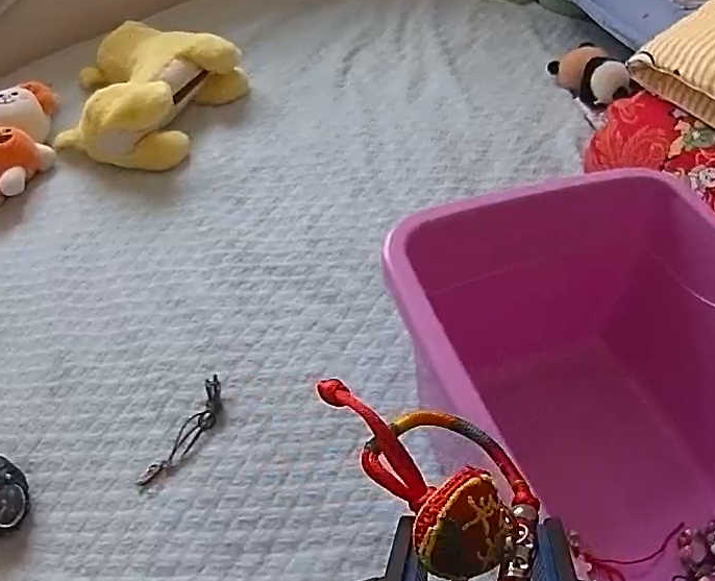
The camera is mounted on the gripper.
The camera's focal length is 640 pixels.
Prompt: depth of point <248, 5>
Response: 1.077 m

Prompt: As seen in the photo, which lies farther from the camera: point <231, 391> or point <231, 236>?
Response: point <231, 236>

Prompt: Straight-line distance, point <248, 5> to point <87, 292>?
Response: 0.674 m

Prompt: Quick one: point <87, 292> or point <668, 110>, which is farther out from the camera?
Response: point <87, 292>

Prompt: Point <601, 163> and point <713, 510>: which of them is farther from the lens?
Response: point <601, 163>

Prompt: Roughly how far is point <713, 510> from point <231, 391> in the actual scene?
Response: 0.431 m

Prompt: If you stretched a string from point <231, 236> straight to point <668, 110>, how long would it be?
Response: 0.464 m

